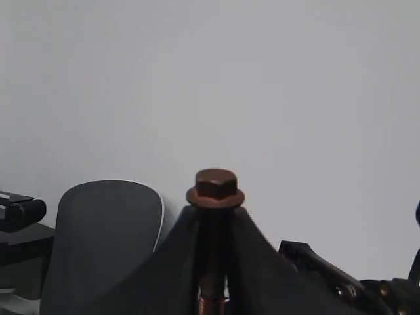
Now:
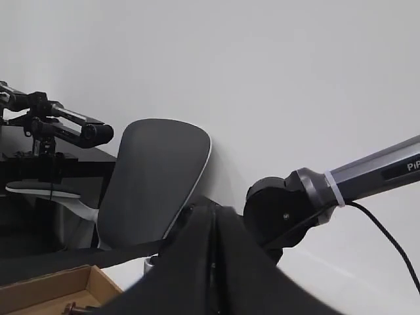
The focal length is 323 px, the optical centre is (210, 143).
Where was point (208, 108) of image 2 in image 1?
[153, 164]
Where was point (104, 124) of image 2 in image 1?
[34, 199]
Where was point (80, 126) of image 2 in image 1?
[4, 208]
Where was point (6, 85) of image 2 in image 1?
out of view
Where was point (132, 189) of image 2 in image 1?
[77, 271]
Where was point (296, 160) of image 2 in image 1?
[257, 212]
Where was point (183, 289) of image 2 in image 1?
on the gripper
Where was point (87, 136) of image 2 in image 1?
[12, 219]
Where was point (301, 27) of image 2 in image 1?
[239, 71]
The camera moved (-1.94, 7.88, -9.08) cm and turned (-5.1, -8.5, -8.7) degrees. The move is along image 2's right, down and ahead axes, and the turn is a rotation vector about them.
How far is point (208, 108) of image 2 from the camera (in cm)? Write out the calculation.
In image 1: (153, 164)
Lens distortion: small
Without the rotation = (153, 164) rotated by (5.1, 8.5, 8.7) degrees = (201, 130)
Shift in y = 130 - 108 = 22 px
Pixels from centre = 130 - 143 = -13 px
Depth = (focal length · move down - pixels from centre · move ahead) / shift = (323 · 7.88 - (-13) · (-9.08)) / 22 = (2545.24 - 118.04) / 22 = 2427.2 / 22 = 110.3 cm
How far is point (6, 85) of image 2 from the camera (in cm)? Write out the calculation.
In image 1: out of view, so can't triangulate
Estimated depth ≈ 185.2 cm
